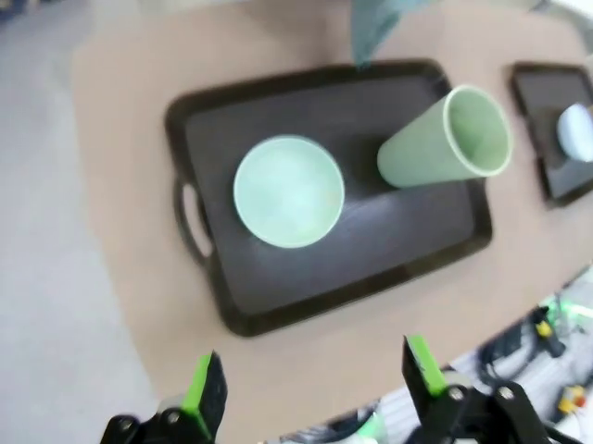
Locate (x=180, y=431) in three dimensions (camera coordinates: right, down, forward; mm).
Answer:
(-36, 64, 87)

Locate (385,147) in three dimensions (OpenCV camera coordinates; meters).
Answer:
(0.110, -0.098, 0.395)

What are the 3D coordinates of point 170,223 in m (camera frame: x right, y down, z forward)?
(-0.144, -0.005, 0.370)

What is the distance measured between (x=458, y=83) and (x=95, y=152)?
1.751 feet

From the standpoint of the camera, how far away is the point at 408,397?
0.585 metres

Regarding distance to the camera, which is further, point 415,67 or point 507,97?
point 507,97

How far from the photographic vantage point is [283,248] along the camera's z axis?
39.1 centimetres

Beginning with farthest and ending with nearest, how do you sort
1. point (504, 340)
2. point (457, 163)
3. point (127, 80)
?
point (504, 340)
point (127, 80)
point (457, 163)

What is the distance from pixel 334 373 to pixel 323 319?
0.077 metres

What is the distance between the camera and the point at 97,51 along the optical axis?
1.150 feet

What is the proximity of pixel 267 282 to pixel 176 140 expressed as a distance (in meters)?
0.195

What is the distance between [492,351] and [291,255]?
55.1 cm

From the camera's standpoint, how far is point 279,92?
0.392 meters

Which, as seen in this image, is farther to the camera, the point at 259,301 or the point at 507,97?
the point at 507,97

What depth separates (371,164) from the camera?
0.418m

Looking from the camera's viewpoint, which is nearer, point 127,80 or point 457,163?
point 457,163

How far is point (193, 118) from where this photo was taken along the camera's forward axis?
14.73 inches

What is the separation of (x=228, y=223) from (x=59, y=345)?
110.9 centimetres

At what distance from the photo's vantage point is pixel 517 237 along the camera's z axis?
480 mm

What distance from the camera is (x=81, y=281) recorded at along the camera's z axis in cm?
101.8

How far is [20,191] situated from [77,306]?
0.509 metres

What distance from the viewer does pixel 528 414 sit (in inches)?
2.78

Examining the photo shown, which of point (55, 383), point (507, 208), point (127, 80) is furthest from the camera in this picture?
point (55, 383)
